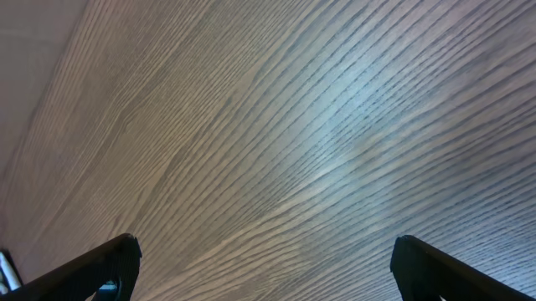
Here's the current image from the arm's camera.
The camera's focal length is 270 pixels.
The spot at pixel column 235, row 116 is 0 cm above the table.
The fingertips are 17 cm off the table.
